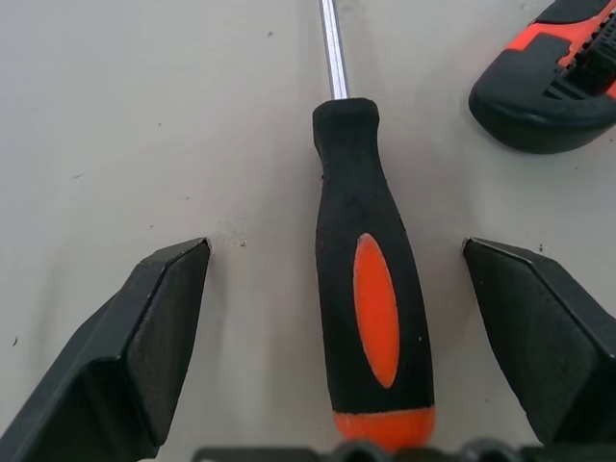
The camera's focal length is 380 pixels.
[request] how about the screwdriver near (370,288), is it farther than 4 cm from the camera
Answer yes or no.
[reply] Yes.
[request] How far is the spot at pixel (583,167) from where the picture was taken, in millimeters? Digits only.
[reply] 110
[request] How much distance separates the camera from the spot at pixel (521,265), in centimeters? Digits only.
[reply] 7.6
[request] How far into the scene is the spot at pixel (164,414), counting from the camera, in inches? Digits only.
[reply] 2.7
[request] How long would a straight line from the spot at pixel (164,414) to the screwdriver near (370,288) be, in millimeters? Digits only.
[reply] 46
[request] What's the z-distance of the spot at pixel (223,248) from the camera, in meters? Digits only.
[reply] 0.108
